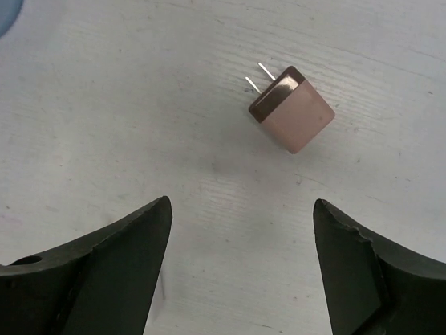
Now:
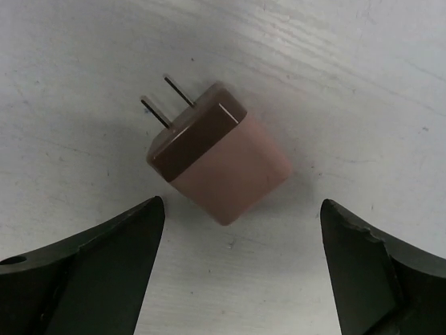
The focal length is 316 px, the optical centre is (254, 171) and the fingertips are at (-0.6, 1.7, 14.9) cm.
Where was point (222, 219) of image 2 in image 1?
[291, 150]
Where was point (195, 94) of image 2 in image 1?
[276, 73]
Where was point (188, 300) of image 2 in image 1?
[269, 230]
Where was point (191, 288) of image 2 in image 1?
[270, 219]
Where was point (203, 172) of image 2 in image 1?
[278, 116]
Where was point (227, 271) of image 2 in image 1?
[296, 206]
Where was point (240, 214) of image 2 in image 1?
[304, 145]
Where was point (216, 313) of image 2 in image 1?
[289, 243]
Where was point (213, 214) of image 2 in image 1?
[286, 146]
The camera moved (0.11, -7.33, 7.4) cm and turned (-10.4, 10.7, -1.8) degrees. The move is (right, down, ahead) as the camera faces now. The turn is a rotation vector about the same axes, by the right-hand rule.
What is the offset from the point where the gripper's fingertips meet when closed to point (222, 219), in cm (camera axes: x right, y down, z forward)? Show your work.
Match in image 1: (291, 150)
Lens distortion: small
With the camera's turn undone = (291, 150) rotated by (10.4, -10.7, 1.8) degrees = (233, 91)
Disparity in y = 91 − 219 = -128 px
Pixels from centre = 91 − 171 = -80 px
Depth = (focal length × move down − pixels from centre × move ahead) ÷ disparity = (316 × (-7.33) − (-80) × 7.4) ÷ (-128) = (-2316.28 − (-592)) ÷ (-128) = -1724.28 ÷ (-128) = 13.5 cm
Right of the camera = (x − centre x) × depth ÷ focal length = (222 − 254) × 13.5 ÷ 316 = -1.4 cm
Down from the camera = (y − centre y) × depth ÷ focal length = (219 − 171) × 13.5 ÷ 316 = 2.1 cm
Offset = (right, down, depth) − fingertips = (-1.4, 2.1, 13.5) − (-0.6, 1.7, 14.9) = (-0.8, 0.4, -1.4) cm
Between the fingers? yes
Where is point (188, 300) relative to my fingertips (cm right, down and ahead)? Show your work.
Match in image 1: (269, 230)
Lens distortion: small
With the camera's turn undone = (269, 230) rotated by (10.4, -10.7, 1.8) degrees = (209, 172)
Disparity in y = 172 − 300 = -128 px
Pixels from centre = 172 − 171 = 1 px
Depth = (focal length × move down − pixels from centre × move ahead) ÷ disparity = (316 × (-7.33) − 1 × 7.4) ÷ (-128) = (-2316.28 − 7.4) ÷ (-128) = -2323.68 ÷ (-128) = 18.2 cm
Right of the camera = (x − centre x) × depth ÷ focal length = (188 − 254) × 18.2 ÷ 316 = -3.8 cm
Down from the camera = (y − centre y) × depth ÷ focal length = (300 − 171) × 18.2 ÷ 316 = 7.4 cm
Offset = (right, down, depth) − fingertips = (-3.8, 7.4, 18.2) − (-0.6, 1.7, 14.9) = (-3.2, 5.7, 3.3) cm
Between the fingers? no
